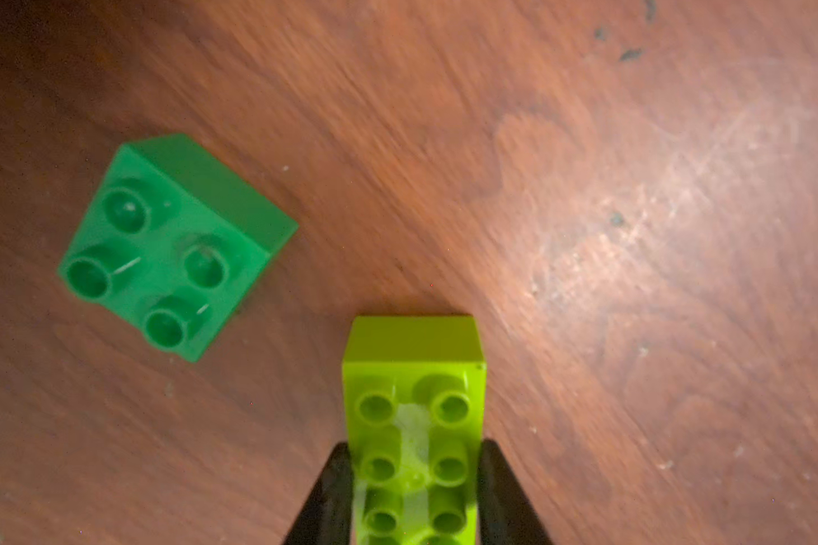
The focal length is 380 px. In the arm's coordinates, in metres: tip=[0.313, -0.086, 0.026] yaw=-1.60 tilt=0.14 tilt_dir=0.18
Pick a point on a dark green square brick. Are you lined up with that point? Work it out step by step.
Dark green square brick: pixel (174, 247)
Where the gripper would land: (419, 451)
Gap right in the picture: about -0.050 m
Gap up in the picture: about 0.053 m
Picture right, in the arm's axes = (cos(yaw), sin(yaw)) = (cos(-1.60), sin(-1.60)) = (-0.029, -1.000)
Picture up, in the arm's axes = (-sin(yaw), cos(yaw)) = (1.000, -0.029)
Move = gap right * picture right + gap up * picture up = -0.050 * (-0.029, -1.000) + 0.053 * (1.000, -0.029) = (0.054, 0.048) m
Target = tip + move = (0.313, -0.086) + (0.054, 0.048) = (0.367, -0.038) m
Length of the move = sqrt(0.054^2 + 0.048^2) = 0.072 m
Lined up (within 0.02 m)? 0.072 >= 0.02, so no
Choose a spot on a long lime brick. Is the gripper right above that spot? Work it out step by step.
Long lime brick: pixel (411, 356)
Where the gripper would land: (419, 451)
Gap right in the picture: about -0.002 m
Gap up in the picture: about 0.028 m
Picture right, in the arm's axes = (cos(yaw), sin(yaw)) = (cos(-1.60), sin(-1.60)) = (-0.029, -1.000)
Picture up, in the arm's axes = (-sin(yaw), cos(yaw)) = (1.000, -0.029)
Move = gap right * picture right + gap up * picture up = -0.002 * (-0.029, -1.000) + 0.028 * (1.000, -0.029) = (0.028, 0.001) m
Target = tip + move = (0.313, -0.086) + (0.028, 0.001) = (0.341, -0.085) m
Length of the move = sqrt(0.028^2 + 0.001^2) = 0.028 m
Lined up (within 0.02 m)? 0.028 >= 0.02, so no
